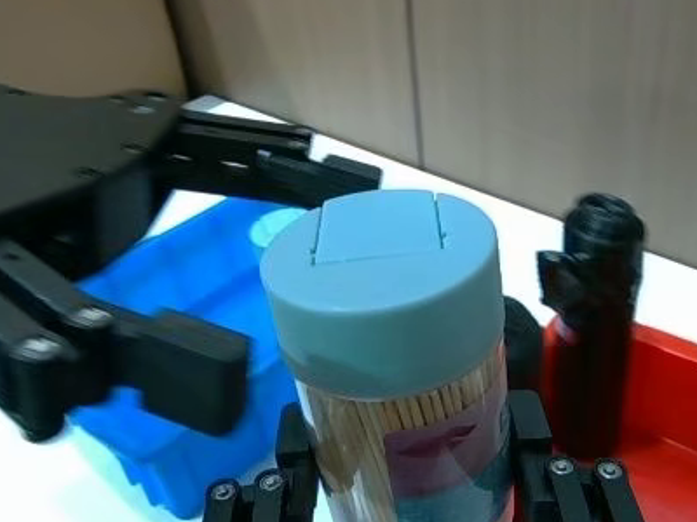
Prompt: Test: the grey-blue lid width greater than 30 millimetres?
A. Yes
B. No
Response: A.

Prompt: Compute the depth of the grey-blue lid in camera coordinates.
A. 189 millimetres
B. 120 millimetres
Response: B.

